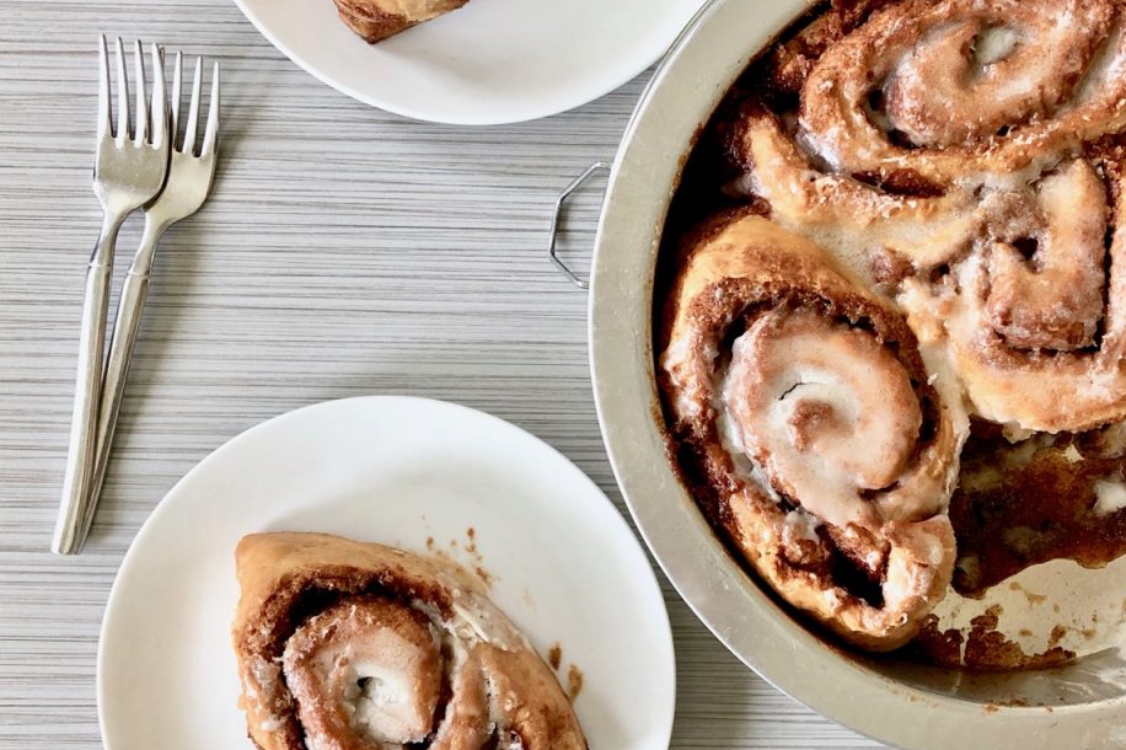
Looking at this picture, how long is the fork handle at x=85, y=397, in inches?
Approx. 5 inches.
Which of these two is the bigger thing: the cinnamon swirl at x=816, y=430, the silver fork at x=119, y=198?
The silver fork.
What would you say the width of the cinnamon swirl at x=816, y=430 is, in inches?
Approx. 3 inches.
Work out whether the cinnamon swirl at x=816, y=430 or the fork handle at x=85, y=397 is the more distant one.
The fork handle.
